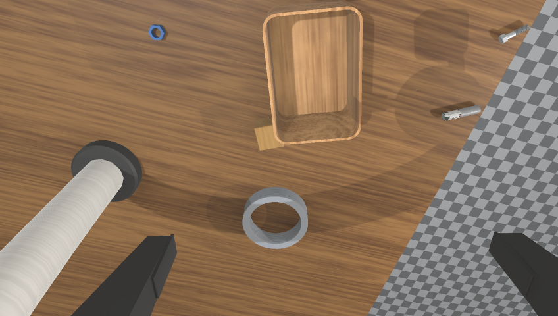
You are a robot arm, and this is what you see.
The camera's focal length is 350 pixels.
### Not the pixel distance, the real one: how far is the nut @ x=153, y=35 from the bin @ x=314, y=70?
193 millimetres or so.

### The bolt @ x=512, y=33 — depth?
402 millimetres, roughly.

### I'd like to know the distance between the bolt @ x=512, y=33 and the battery @ x=460, y=112.
~101 millimetres

### Give me the depth of the bin @ x=314, y=70.
I'd say 429 millimetres.

